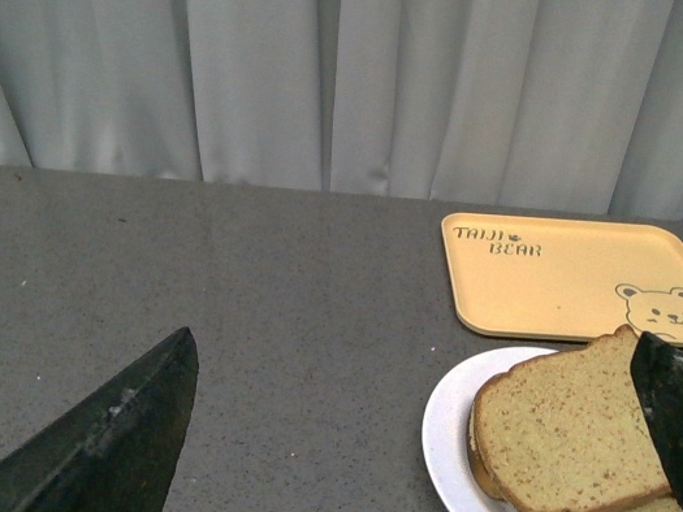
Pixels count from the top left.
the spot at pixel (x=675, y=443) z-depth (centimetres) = 8.4
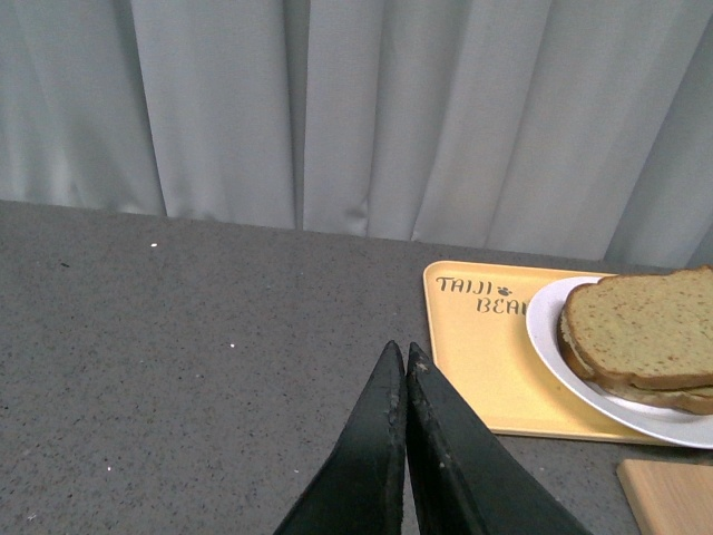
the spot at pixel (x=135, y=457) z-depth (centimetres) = 32.7
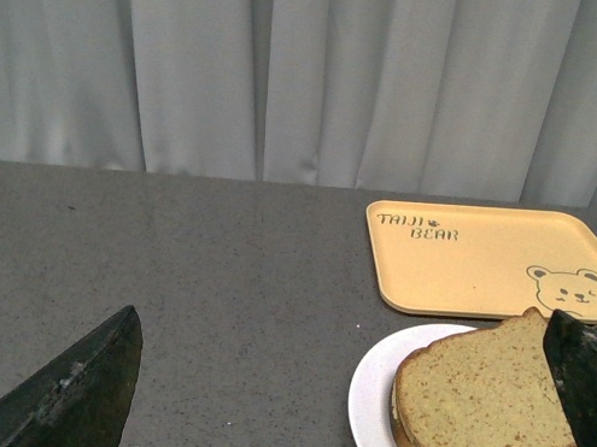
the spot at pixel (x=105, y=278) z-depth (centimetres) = 53.6
